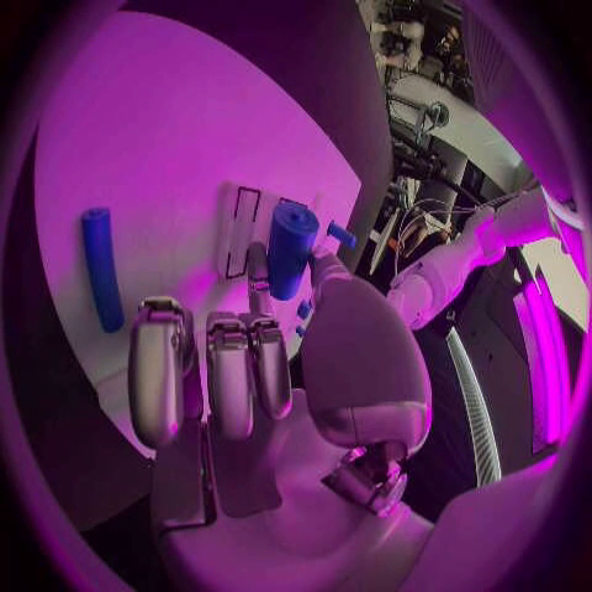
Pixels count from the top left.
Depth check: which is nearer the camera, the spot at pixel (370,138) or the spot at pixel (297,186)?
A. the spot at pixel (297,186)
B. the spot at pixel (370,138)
A

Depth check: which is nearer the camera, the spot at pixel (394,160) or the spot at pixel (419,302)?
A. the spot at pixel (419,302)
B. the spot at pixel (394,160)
A

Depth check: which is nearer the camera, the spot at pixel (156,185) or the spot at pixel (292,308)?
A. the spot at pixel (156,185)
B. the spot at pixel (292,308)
A

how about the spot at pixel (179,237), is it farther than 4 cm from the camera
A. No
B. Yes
B

